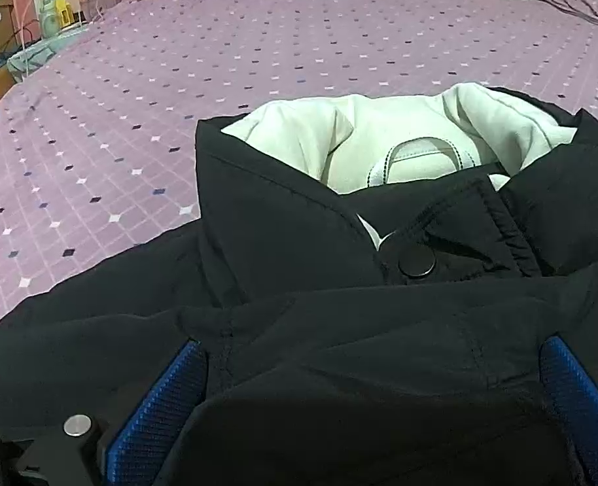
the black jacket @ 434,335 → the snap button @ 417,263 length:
3.2 cm.
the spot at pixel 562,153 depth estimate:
12.6 cm.
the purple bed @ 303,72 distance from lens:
35.8 cm.
